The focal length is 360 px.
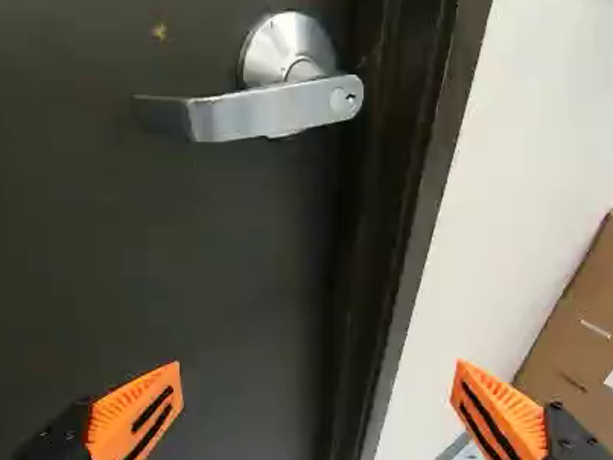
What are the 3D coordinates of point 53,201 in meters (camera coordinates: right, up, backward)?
(-0.158, 0.017, -0.233)

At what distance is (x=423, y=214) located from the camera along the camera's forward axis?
334mm

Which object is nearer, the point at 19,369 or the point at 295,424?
the point at 19,369

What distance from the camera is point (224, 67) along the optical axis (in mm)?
270

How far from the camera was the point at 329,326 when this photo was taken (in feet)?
1.51

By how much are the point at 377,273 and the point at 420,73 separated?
183 millimetres

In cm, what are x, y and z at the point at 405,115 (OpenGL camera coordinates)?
(8.0, 9.1, -31.0)

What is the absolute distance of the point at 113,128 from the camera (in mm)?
240

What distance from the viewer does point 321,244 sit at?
39.4 cm

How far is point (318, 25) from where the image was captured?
29.1 centimetres

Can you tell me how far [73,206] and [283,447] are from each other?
0.45 metres

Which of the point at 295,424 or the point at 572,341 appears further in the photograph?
the point at 572,341

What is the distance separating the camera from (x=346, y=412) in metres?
0.51

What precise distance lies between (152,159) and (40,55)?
0.08 m

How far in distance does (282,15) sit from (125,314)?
0.25 meters

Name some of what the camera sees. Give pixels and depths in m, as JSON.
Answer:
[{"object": "lever", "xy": [266, 104], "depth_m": 0.221}]

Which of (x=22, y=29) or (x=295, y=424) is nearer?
(x=22, y=29)

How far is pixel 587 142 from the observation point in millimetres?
548
